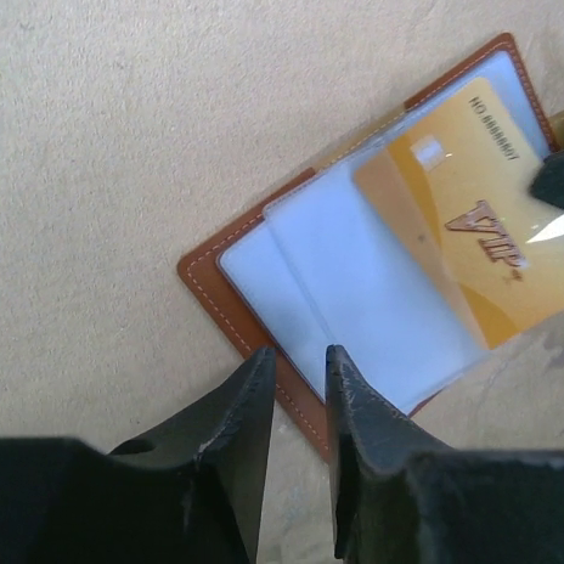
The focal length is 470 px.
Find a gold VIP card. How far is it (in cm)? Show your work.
Location: (509, 259)
Endpoints: (416, 124), (545, 317)
Size in the image = sqrt((545 - 416)^2 + (317 - 124)^2) = 232 px
Physical size: about 8.2 cm
Depth = focal length * physical size / size in the image = 470 * 8.2 / 232 = 16.6 cm
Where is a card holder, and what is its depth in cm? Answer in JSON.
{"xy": [248, 247], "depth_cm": 15.6}
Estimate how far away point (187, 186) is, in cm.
15.2
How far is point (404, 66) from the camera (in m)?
0.176
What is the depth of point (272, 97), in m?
0.159
